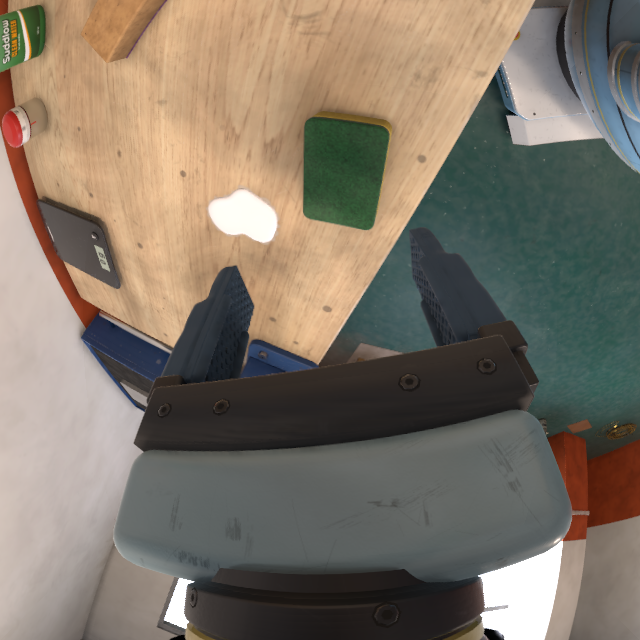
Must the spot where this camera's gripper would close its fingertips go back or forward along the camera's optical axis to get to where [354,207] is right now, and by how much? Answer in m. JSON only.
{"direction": "forward", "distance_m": 0.089}

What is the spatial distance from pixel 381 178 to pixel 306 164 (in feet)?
0.200

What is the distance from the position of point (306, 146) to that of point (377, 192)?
67mm

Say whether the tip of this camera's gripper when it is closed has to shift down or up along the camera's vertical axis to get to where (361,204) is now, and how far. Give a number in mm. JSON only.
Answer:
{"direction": "up", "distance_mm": 70}

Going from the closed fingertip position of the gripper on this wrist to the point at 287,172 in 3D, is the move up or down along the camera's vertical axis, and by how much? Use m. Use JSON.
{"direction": "up", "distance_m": 0.115}

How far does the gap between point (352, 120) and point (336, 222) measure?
9.2 cm

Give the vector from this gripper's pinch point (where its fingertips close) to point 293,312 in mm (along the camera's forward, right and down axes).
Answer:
(276, -41, 15)

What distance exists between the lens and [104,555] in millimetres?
1107

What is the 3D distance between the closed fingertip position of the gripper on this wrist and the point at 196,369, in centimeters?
8.3

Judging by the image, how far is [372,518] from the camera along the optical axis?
4.1 cm

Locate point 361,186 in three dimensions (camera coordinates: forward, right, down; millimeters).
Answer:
(224, 33, -107)

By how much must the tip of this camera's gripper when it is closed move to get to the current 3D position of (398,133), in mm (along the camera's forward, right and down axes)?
(56, 61, -126)

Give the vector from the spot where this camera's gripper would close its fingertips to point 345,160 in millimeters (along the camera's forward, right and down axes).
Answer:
(59, 17, -97)

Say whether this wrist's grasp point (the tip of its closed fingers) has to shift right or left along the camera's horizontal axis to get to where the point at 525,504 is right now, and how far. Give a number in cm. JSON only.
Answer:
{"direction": "right", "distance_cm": 3.0}

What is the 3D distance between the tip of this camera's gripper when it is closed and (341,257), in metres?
0.182

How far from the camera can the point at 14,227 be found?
0.351 meters

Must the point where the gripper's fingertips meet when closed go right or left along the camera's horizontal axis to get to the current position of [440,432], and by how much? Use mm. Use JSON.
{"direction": "right", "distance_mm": 19}

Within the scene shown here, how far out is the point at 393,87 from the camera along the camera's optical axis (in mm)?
178

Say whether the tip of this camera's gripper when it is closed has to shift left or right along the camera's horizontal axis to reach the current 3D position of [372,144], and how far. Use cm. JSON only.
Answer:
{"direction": "right", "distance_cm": 3.5}

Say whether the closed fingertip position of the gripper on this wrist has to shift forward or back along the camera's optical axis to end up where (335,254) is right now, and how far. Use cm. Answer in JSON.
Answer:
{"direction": "forward", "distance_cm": 17.5}
